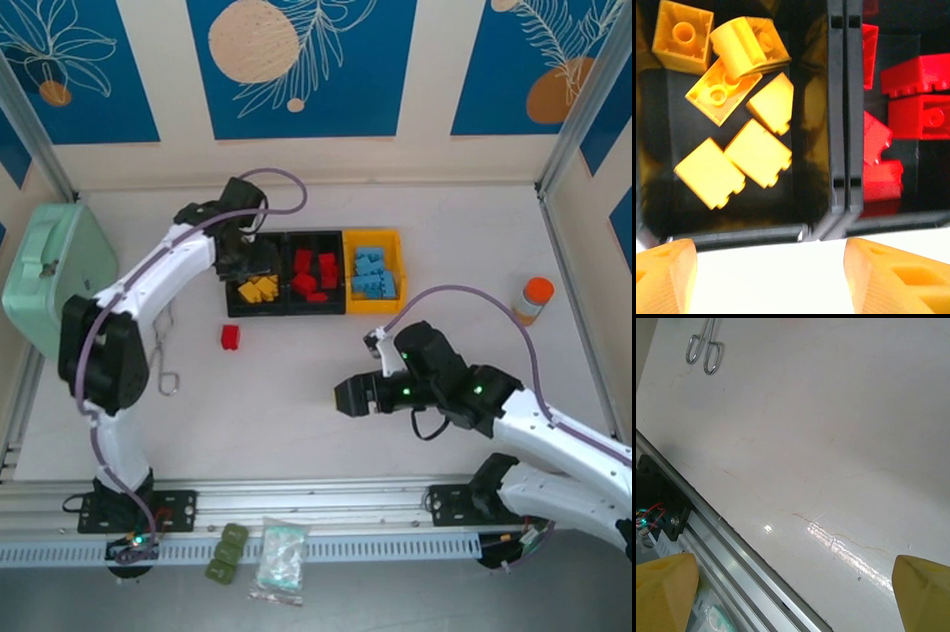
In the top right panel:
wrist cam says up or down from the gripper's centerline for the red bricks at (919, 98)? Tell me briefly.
The answer is up.
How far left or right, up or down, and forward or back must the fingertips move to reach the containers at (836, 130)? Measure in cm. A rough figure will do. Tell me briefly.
Looks like 4 cm right, 2 cm up and 7 cm forward.
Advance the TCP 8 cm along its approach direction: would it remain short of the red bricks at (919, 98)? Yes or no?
yes
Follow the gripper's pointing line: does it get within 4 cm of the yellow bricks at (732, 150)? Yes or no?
yes
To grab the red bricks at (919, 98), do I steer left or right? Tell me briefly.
From what I can see, right.
